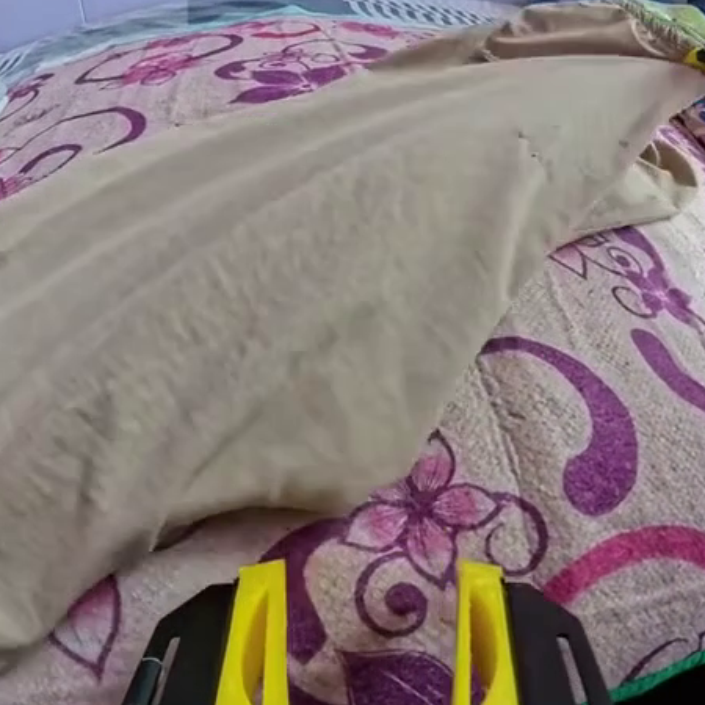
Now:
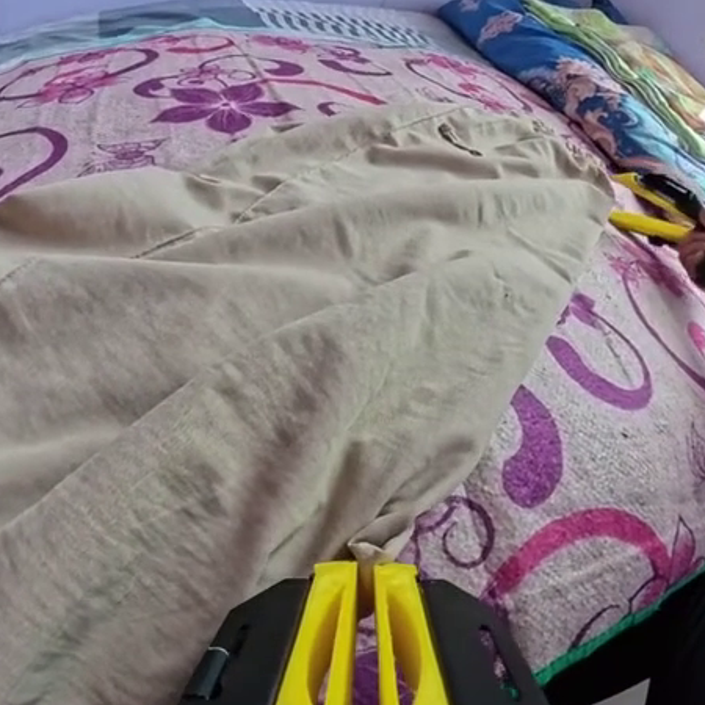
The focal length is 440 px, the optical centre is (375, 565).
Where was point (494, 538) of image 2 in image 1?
[546, 546]
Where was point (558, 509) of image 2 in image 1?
[626, 522]
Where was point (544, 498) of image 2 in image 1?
[611, 507]
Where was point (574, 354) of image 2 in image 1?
[663, 351]
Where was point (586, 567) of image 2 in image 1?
[653, 592]
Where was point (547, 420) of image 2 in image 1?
[624, 419]
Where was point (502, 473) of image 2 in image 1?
[563, 473]
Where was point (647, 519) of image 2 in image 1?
out of view
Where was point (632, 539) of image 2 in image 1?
out of view
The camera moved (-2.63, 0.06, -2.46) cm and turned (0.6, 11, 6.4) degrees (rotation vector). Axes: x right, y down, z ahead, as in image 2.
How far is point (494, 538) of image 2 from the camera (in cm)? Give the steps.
Same point in image 1: (546, 546)
Lens distortion: too large to triangulate
Estimated depth: about 25.3 cm
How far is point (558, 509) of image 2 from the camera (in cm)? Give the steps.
Same point in image 1: (626, 522)
Lens distortion: too large to triangulate
Estimated depth: about 27.3 cm
